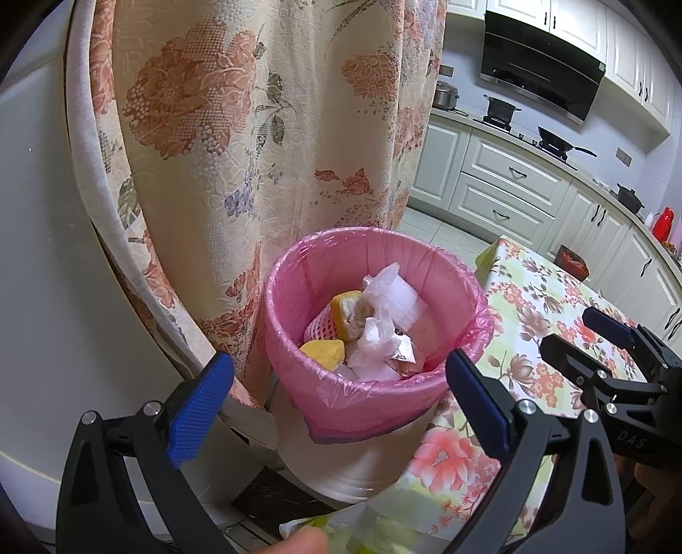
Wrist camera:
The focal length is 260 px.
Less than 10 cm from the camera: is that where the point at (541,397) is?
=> no
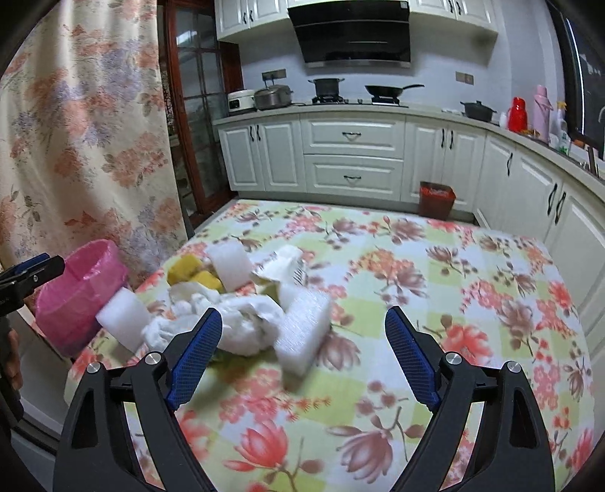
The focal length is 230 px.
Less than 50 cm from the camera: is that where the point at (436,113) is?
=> no
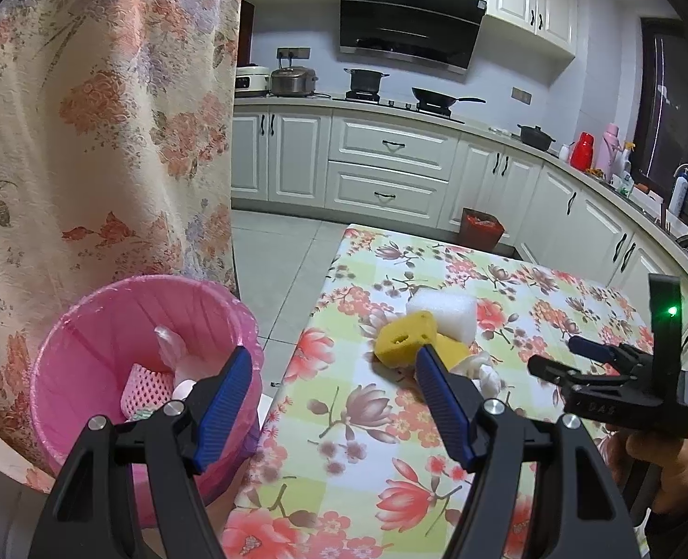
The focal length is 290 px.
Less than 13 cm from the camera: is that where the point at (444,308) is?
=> no
